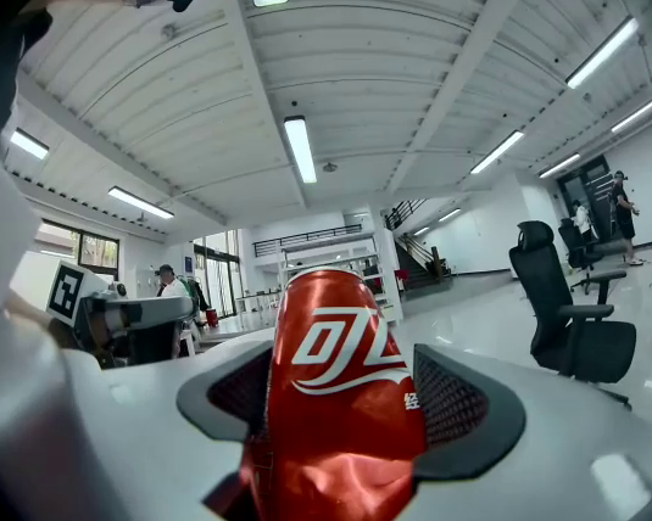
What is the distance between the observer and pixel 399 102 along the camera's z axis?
1.60 m

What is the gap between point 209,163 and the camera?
2171 millimetres

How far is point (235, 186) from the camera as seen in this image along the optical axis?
2.89 m

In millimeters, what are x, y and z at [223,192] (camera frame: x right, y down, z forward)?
(-1835, -1179, 2971)

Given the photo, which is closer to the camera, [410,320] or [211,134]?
[211,134]

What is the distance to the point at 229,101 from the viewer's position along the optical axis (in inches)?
53.41

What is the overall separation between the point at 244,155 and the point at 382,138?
192.4 cm

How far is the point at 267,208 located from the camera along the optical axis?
155.20 inches

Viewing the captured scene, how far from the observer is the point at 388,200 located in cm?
383.4

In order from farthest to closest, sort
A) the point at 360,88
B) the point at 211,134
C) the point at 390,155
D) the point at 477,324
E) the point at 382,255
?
1. the point at 382,255
2. the point at 390,155
3. the point at 477,324
4. the point at 211,134
5. the point at 360,88

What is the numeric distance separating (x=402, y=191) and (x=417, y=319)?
9.250 feet

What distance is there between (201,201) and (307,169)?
7.340 feet

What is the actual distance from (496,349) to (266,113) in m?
3.34

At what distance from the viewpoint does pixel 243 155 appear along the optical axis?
85.84 inches

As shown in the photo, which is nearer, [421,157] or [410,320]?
[421,157]

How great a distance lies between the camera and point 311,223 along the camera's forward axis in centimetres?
553.0

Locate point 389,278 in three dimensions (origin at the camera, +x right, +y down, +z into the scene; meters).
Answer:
(1.256, 0.358, 3.495)

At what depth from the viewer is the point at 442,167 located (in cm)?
299.5

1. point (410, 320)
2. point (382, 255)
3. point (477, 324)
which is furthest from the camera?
point (382, 255)

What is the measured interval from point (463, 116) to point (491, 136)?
965mm

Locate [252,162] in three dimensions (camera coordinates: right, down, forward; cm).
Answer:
(-106.8, -138.4, 237.1)

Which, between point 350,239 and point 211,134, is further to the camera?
point 350,239

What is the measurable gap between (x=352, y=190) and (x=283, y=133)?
213.3 cm
